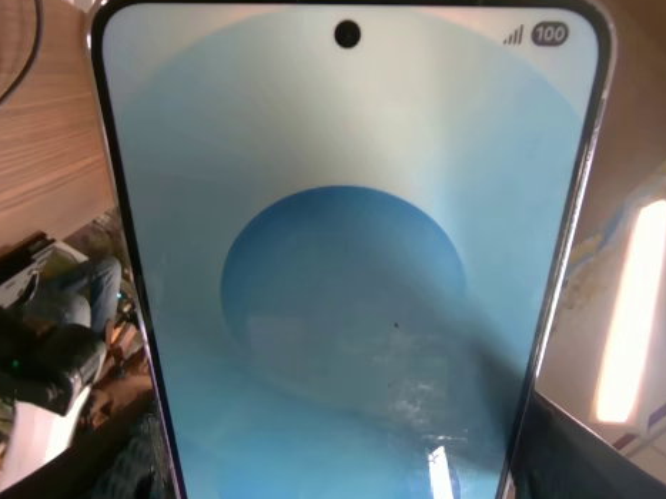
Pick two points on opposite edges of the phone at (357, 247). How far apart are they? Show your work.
Physical size ≈ 7.0 cm
Endpoints: (129, 247), (568, 247)
Apparent size = 568 − 129 = 439 px
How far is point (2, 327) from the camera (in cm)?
47.7
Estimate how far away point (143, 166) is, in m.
0.069
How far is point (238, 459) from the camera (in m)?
0.093
